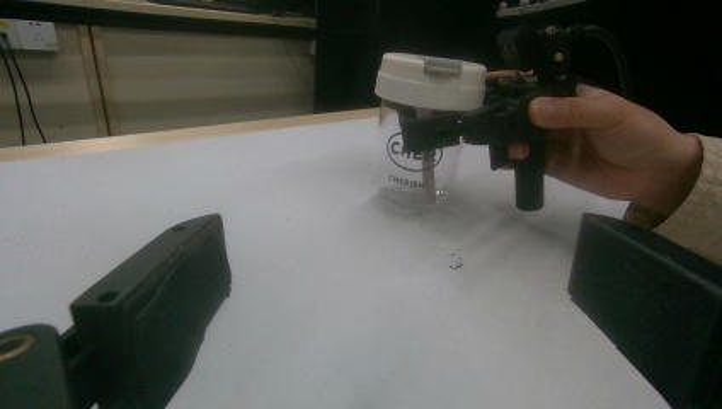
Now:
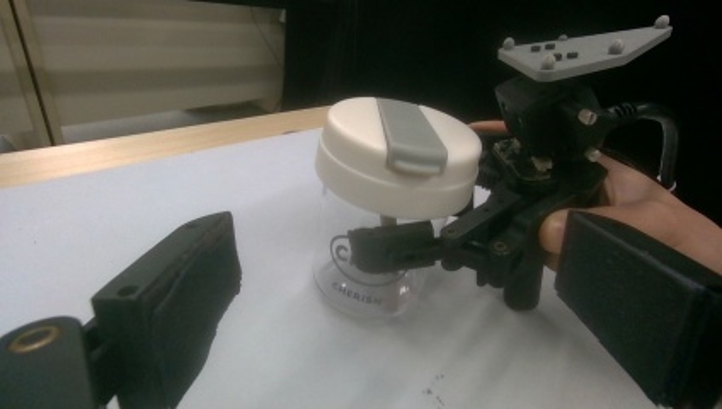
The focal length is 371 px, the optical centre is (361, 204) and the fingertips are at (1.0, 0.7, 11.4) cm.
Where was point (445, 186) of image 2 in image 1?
[462, 86]
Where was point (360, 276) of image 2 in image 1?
[408, 164]
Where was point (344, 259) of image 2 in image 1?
[397, 152]
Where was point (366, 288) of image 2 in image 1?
[413, 174]
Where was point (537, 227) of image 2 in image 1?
[526, 106]
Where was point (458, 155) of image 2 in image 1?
[470, 68]
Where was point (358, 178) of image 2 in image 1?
[406, 83]
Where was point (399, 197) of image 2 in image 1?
[432, 93]
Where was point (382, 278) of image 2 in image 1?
[424, 163]
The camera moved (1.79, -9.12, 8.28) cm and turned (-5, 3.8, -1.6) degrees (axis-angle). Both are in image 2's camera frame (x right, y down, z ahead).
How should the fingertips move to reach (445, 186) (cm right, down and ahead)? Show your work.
Same point in image 1: (462, 86)
Lens distortion: small
Corrected for the turn = (462, 86) rotated by (5, -3.8, 1.6) degrees = (442, 54)
Parallax in y = 54 - 186 = -132 px
Pixels from centre = 54 - 204 = -150 px
Depth = (focal length · move down - pixels from centre · move ahead) / parallax = (371 · (-9.12) - (-150) · 8.28) / (-132) = (-3383.52 - (-1242)) / (-132) = -2141.52 / (-132) = 16.2 cm
Right of the camera = (x - centre x) · depth / focal length = (445 - 361) · 16.2 / 371 = 3.7 cm
Down from the camera = (y - centre y) · depth / focal length = (186 - 204) · 16.2 / 371 = -0.8 cm
From the fingertips = (right, down, depth) - fingertips = (3.7, -0.8, 16.2) - (1.0, 0.7, 11.4) = (2.7, -1.5, 4.8) cm
Between the fingers? no
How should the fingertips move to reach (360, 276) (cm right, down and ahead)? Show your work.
Same point in image 1: (408, 164)
Lens distortion: small
Corrected for the turn = (408, 164) rotated by (5, -3.8, 1.6) degrees = (385, 132)
Parallax in y = 132 - 276 = -144 px
Pixels from centre = 132 - 204 = -72 px
Depth = (focal length · move down - pixels from centre · move ahead) / parallax = (371 · (-9.12) - (-72) · 8.28) / (-144) = (-3383.52 - (-596.16)) / (-144) = -2787.36 / (-144) = 19.4 cm
Right of the camera = (x - centre x) · depth / focal length = (360 - 361) · 19.4 / 371 = -0.1 cm
Down from the camera = (y - centre y) · depth / focal length = (276 - 204) · 19.4 / 371 = 3.8 cm
From the fingertips = (right, down, depth) - fingertips = (-0.1, 3.8, 19.4) - (1.0, 0.7, 11.4) = (-1.1, 3.1, 8.0) cm
Between the fingers? no
